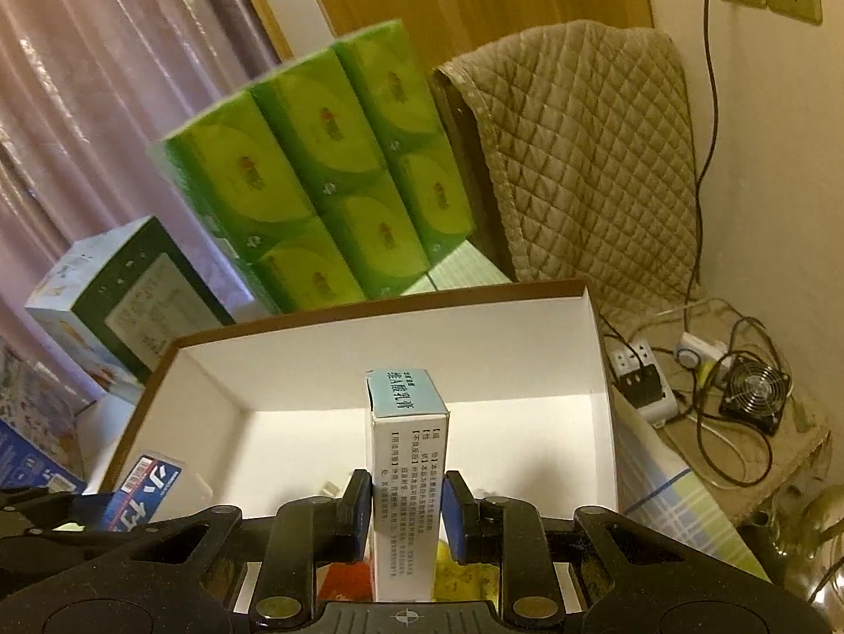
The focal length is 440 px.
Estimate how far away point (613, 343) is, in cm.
67.0
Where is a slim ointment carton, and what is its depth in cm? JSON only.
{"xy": [407, 474], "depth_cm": 11.5}
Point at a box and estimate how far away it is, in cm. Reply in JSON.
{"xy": [202, 374], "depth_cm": 38.0}
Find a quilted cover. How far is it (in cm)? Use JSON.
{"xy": [577, 140], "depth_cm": 48.3}
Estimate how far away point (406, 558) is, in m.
0.131
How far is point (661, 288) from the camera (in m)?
0.701
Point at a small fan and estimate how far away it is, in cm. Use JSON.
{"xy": [756, 392], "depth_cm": 52.6}
